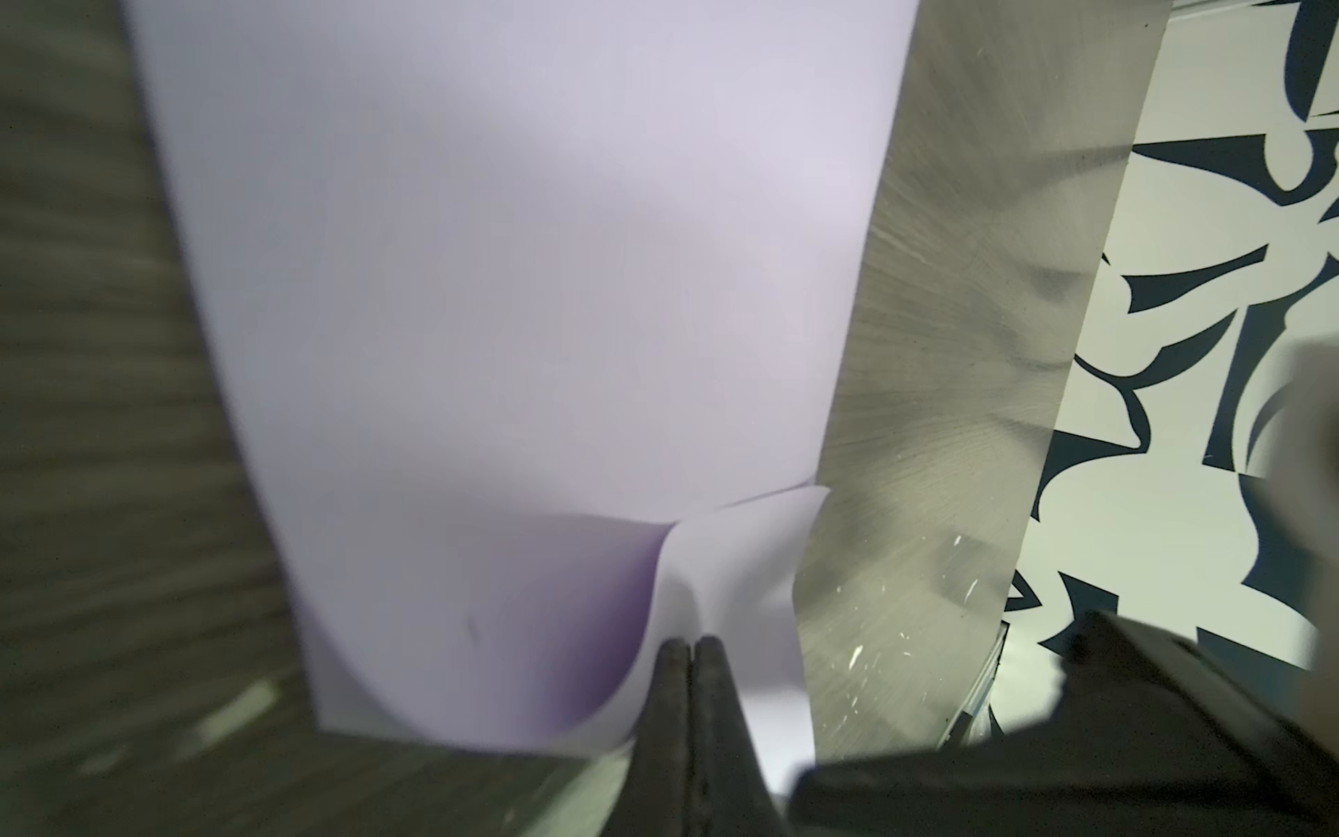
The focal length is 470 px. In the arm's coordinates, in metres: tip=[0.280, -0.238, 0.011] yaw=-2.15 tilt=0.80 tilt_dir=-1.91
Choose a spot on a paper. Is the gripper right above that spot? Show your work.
Paper: pixel (523, 219)
Going straight down, the gripper lands at: (668, 661)
Gap right in the picture ≈ -0.025 m
Gap up in the picture ≈ 0.080 m
Picture right, in the arm's axes = (cos(yaw), sin(yaw)) = (cos(-2.15), sin(-2.15)) = (-0.547, -0.837)
Picture up, in the arm's axes = (-sin(yaw), cos(yaw)) = (0.837, -0.547)
Move = gap right * picture right + gap up * picture up = -0.025 * (-0.547, -0.837) + 0.080 * (0.837, -0.547) = (0.081, -0.023) m
Goal = tip + move = (0.280, -0.238) + (0.081, -0.023) = (0.361, -0.261) m
Distance to move = sqrt(0.081^2 + (-0.023)^2) = 0.084 m
Lined up (within 0.02 m)? 0.084 >= 0.02, so no
